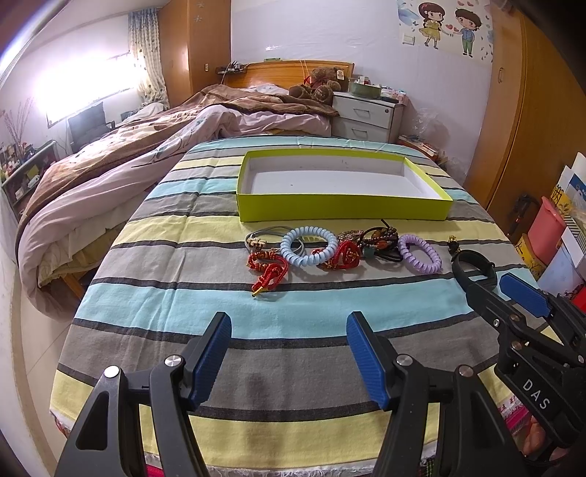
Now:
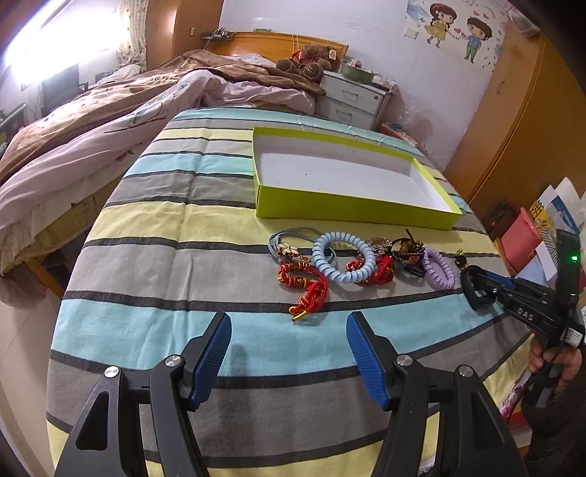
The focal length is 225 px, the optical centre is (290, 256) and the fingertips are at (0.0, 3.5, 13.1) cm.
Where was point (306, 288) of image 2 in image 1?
[266, 270]
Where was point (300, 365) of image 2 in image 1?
[252, 332]
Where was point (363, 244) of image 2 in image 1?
[330, 235]
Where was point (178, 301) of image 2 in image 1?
[170, 282]
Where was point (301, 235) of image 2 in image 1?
[276, 232]
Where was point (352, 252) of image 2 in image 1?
[323, 244]
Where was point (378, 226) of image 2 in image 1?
[357, 221]
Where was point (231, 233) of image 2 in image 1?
[217, 235]
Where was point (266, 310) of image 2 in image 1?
[233, 289]
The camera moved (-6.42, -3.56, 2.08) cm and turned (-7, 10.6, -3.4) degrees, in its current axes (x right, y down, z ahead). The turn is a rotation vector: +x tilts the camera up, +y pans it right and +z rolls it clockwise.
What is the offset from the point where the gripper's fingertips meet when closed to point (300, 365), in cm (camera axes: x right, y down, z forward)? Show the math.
In image 1: (252, 332)
Lens distortion: small
With the camera's turn undone = (252, 332) rotated by (7, -10.6, 3.4) degrees = (206, 302)
Parallax in x = 206 - 300 = -94 px
Pixels from centre = 206 - 290 = -84 px
Depth = (focal length * move right - pixels from centre * move ahead) / parallax = (225 * (-6.42) - (-84) * 2.08) / (-94) = (-1444.5 - (-174.72)) / (-94) = -1269.78 / (-94) = 13.5 cm
Right of the camera ≈ 0.6 cm
Down from the camera ≈ 7.1 cm
From the fingertips = (right, down, depth) - fingertips = (0.6, 7.1, 13.5) - (0.0, 3.5, 13.1) = (0.6, 3.6, 0.4) cm
Between the fingers? no
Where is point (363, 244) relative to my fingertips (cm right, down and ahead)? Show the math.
In image 1: (330, 235)
Lens distortion: small
With the camera's turn undone = (330, 235) rotated by (7, -10.6, 3.4) degrees = (290, 209)
Parallax in x = 290 - 363 = -73 px
Pixels from centre = 290 - 290 = 0 px
Depth = (focal length * move right - pixels from centre * move ahead) / parallax = (225 * (-6.42) - 0 * 2.08) / (-73) = (-1444.5 - 0) / (-73) = -1444.5 / (-73) = 19.8 cm
Right of the camera ≈ 6.6 cm
Down from the camera ≈ -1.1 cm
From the fingertips = (right, down, depth) - fingertips = (6.6, -1.1, 19.8) - (0.0, 3.5, 13.1) = (6.6, -4.6, 6.7) cm
Between the fingers? no
